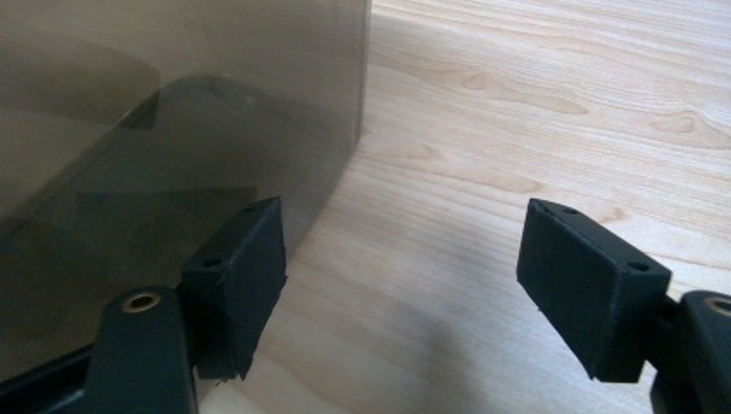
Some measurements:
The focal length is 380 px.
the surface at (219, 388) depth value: 4.8 in
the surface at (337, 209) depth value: 6.3 in
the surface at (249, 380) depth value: 4.9 in
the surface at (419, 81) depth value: 8.1 in
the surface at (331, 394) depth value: 4.8 in
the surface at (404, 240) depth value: 6.0 in
